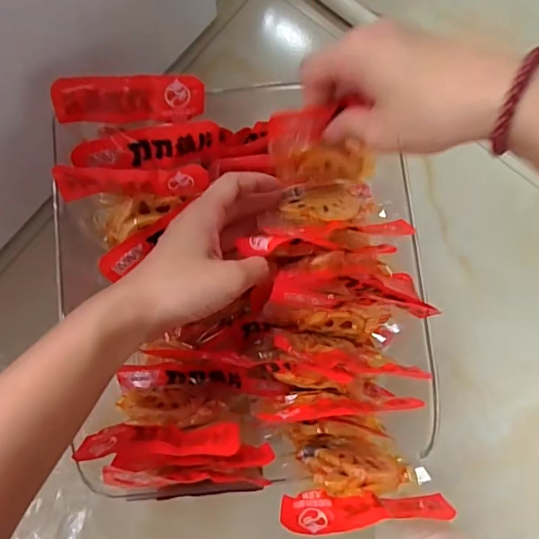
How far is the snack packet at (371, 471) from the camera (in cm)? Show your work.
Endpoints: (279, 521), (449, 502)
Real span ~ 11.8 cm
Span in the image = sqrt((449 - 279)**2 + (521 - 502)**2) = 171 px
Focal length ~ 480 px
Depth = focal length * real span / span in the image = 480 * 11.8 / 171 = 33.1 cm
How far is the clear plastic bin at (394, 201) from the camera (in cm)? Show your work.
Endpoints: (249, 84), (249, 491)
Real span ~ 29.7 cm
Span in the image = 491 - 84 = 407 px
Depth = focal length * real span / span in the image = 480 * 29.7 / 407 = 35.0 cm
